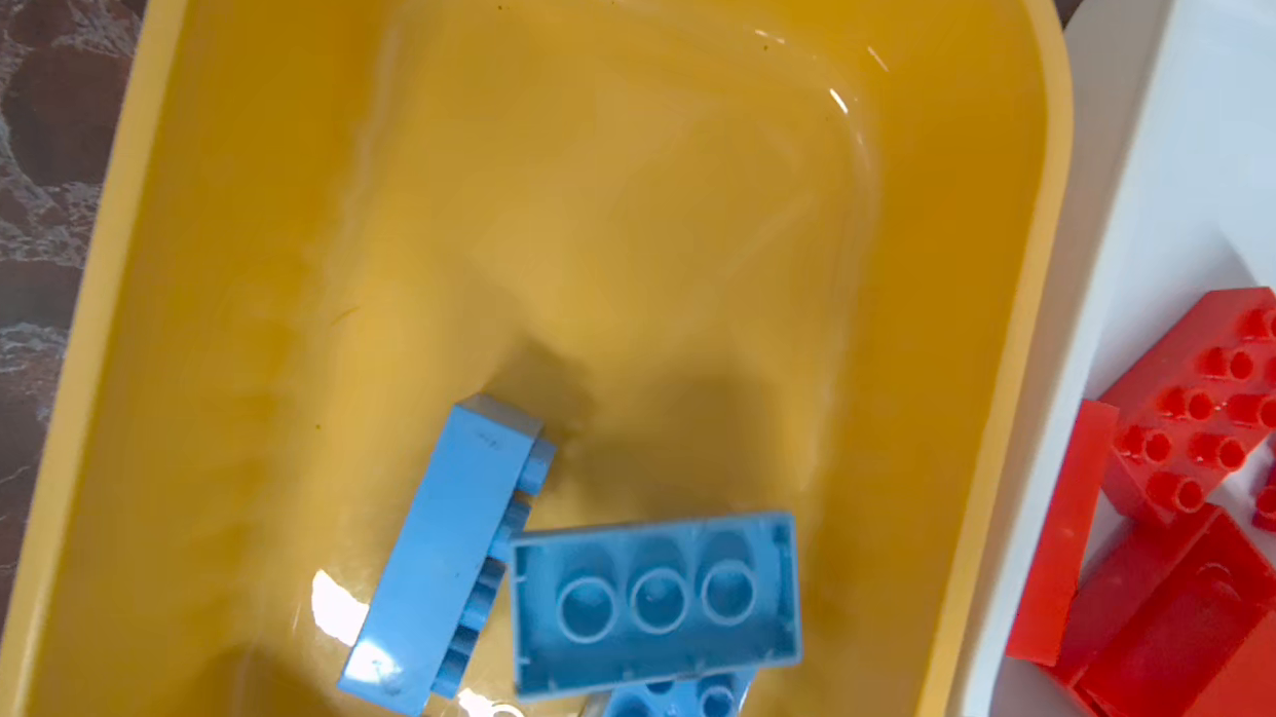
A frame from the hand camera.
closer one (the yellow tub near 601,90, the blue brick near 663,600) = blue brick
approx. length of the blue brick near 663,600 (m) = 0.060
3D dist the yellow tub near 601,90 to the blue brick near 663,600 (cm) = 12.1
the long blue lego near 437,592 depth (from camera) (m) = 0.153
